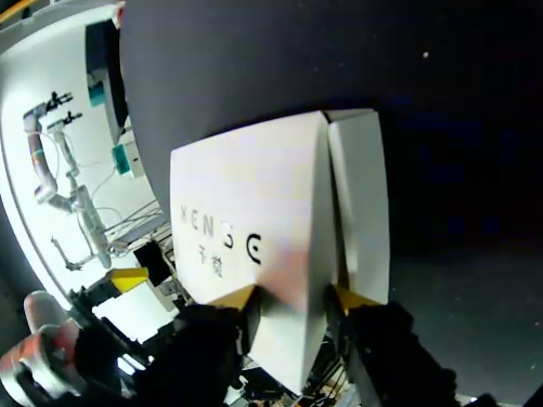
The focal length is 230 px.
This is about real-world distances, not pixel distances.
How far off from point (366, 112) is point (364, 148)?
0.060ft

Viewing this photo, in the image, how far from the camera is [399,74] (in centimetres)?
7.7

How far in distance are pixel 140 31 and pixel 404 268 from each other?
1.741 feet

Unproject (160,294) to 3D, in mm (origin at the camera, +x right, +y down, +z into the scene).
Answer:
(-1695, 1379, 2956)

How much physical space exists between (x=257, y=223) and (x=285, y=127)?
0.162 feet

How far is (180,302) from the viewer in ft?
9.583

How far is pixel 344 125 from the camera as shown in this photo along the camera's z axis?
0.083 m

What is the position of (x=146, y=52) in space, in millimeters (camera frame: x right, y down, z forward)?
(-226, -261, 289)

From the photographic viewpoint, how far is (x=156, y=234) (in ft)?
6.435

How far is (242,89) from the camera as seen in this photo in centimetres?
15.9

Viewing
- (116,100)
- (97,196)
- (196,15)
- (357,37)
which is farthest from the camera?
(97,196)

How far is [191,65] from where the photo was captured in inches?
7.81

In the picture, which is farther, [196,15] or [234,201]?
[196,15]

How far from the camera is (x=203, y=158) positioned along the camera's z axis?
0.163 m

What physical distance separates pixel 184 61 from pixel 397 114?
228mm

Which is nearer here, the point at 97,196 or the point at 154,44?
the point at 154,44

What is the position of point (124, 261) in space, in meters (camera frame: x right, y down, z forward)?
(-2.152, 0.838, 2.717)

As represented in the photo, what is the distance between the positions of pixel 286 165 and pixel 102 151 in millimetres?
3103

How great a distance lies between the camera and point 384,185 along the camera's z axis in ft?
0.333

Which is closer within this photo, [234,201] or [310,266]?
[310,266]

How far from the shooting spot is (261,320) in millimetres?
120

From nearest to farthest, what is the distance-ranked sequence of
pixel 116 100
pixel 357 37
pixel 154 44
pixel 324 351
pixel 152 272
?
pixel 357 37 < pixel 154 44 < pixel 116 100 < pixel 324 351 < pixel 152 272

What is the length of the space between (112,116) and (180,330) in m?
1.530
